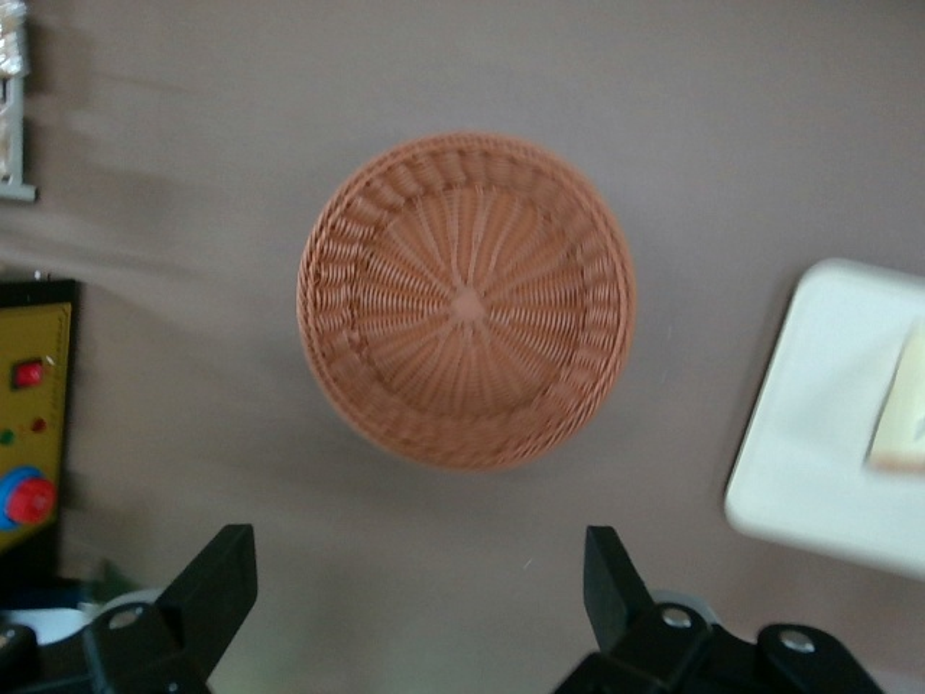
Query: How much should the end effector move right or left, up or down, and forward or back to get to the basket at pixel (466, 302) in centimeters? Leave out the unit. Use signs: + is left and up and forward.
Result: (-1.4, 3.9, 37.3)
